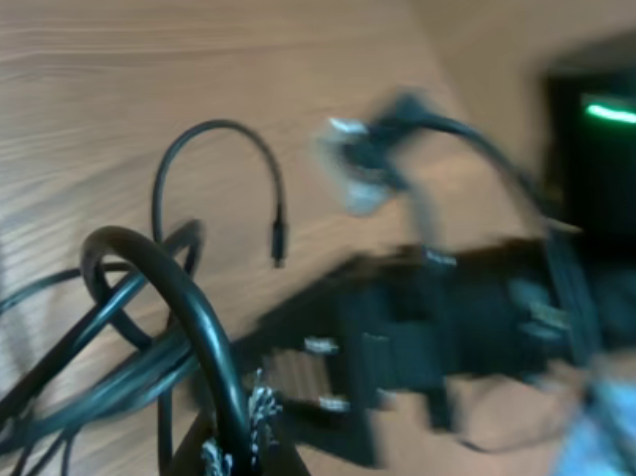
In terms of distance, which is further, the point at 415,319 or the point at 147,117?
the point at 147,117

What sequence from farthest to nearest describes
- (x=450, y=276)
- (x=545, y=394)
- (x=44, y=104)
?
1. (x=545, y=394)
2. (x=44, y=104)
3. (x=450, y=276)

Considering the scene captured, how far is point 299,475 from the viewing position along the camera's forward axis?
66 mm

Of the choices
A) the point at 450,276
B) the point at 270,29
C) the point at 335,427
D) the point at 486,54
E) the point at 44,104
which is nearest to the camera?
the point at 335,427

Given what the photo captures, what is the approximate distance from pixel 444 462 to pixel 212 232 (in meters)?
0.355

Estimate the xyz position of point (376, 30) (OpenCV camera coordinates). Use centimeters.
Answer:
(8.0, -29.4, 75.2)

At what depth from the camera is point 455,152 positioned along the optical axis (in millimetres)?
790

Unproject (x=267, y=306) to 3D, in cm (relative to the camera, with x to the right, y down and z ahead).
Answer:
(-4.7, 6.2, 46.2)

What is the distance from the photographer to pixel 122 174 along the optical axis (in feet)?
1.322

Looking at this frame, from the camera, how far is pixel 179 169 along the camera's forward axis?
443 millimetres

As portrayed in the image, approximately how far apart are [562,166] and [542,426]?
621 millimetres

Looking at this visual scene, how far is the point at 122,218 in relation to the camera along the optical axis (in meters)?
0.391

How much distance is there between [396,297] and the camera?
0.651 ft

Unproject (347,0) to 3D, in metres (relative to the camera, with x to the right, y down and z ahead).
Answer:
(0.039, -0.329, 0.729)

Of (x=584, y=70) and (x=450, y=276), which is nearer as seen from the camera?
(x=584, y=70)

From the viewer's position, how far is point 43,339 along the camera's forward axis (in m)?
0.322

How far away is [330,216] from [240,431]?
48.3 cm

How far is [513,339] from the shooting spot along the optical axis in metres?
0.209

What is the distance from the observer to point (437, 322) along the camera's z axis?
201 millimetres

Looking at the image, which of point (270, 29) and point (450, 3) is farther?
point (450, 3)

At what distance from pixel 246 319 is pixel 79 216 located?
16.5cm

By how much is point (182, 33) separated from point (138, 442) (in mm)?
380

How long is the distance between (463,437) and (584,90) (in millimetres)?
500
